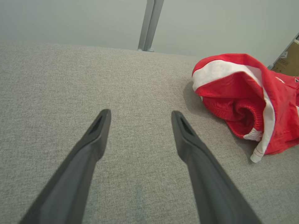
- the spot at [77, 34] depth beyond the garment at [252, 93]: 32.0 cm.
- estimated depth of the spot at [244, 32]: 75.9 cm.
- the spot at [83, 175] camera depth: 6.6 cm.
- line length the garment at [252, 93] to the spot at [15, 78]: 33.0 cm.
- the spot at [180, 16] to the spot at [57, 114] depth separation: 43.1 cm.
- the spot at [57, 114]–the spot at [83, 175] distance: 14.5 cm.
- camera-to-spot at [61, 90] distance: 20.7 cm.
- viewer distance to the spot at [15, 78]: 19.9 cm.
